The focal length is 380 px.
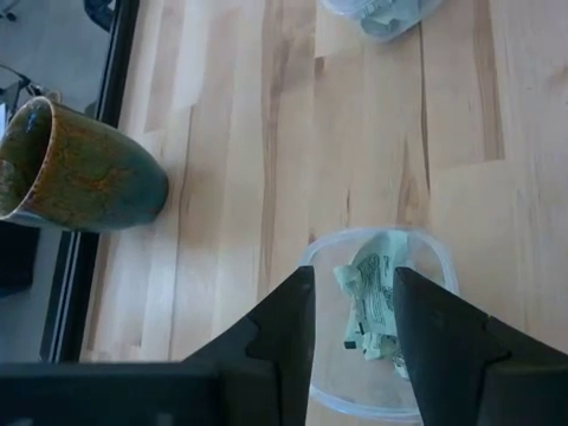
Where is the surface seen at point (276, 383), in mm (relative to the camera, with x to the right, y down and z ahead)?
(-1, 26, 57)

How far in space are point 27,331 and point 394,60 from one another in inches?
93.96

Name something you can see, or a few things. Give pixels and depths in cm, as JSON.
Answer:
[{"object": "packet", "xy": [375, 290], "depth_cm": 20.3}]

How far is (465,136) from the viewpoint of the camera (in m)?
0.220

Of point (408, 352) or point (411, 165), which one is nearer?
point (408, 352)

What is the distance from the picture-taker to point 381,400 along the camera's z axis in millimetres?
213

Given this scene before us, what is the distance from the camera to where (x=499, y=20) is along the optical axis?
223 millimetres

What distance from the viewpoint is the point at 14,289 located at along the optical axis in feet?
6.985

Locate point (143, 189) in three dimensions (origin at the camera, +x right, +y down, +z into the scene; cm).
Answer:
(-12.0, -2.0, 34.3)

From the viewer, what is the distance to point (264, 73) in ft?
1.104

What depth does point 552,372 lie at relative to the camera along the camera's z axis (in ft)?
0.135

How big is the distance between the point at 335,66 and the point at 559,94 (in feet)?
0.507

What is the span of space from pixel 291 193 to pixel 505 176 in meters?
0.145

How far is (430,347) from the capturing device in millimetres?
76

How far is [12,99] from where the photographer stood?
9.370 feet

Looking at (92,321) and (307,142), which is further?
(92,321)

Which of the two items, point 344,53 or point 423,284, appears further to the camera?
point 344,53

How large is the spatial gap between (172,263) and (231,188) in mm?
88
